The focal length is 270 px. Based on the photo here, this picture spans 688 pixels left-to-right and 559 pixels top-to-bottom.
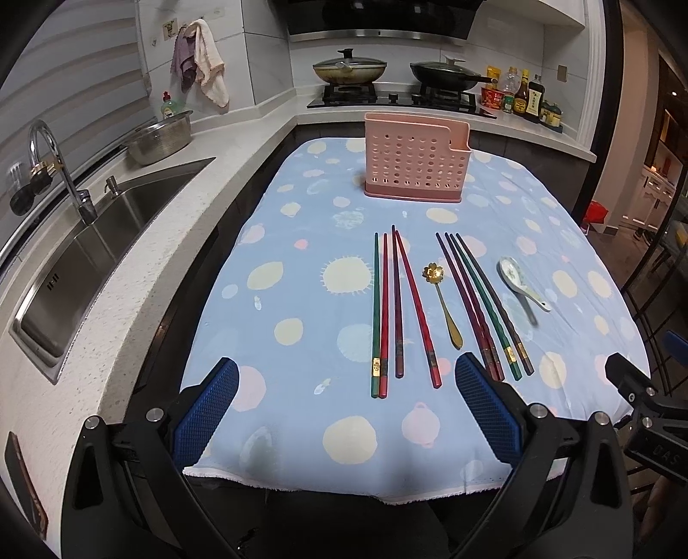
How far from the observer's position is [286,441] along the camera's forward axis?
0.199 meters

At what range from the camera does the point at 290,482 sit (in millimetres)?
176

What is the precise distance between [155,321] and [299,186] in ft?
1.167

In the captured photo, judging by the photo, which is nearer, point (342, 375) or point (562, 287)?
point (342, 375)

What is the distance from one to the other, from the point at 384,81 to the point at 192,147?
40.67 inches

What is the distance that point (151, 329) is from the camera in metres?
0.244

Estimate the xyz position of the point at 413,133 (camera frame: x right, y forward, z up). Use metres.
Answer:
(0.107, 0.361, 0.228)

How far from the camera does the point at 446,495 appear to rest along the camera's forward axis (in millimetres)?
156

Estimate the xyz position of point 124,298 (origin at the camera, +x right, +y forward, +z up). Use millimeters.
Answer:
(-266, 238, -23)

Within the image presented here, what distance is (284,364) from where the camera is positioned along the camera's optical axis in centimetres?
25.3

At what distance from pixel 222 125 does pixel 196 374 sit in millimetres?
920

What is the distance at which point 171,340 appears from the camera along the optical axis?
272mm

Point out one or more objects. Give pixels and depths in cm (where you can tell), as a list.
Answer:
- white ceramic spoon [518, 281]: 30.6 cm
- steel sink [86, 258]
- pink perforated utensil holder [415, 161]: 39.7 cm
- metal bowl [161, 137]: 58.0 cm
- gold flower-headed spoon [441, 301]: 29.9 cm
- tap [62, 167]

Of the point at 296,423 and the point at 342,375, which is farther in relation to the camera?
the point at 342,375

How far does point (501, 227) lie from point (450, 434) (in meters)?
0.348

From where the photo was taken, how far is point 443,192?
0.436 meters

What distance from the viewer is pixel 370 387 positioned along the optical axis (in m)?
0.234

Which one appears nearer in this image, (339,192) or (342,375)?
(342,375)
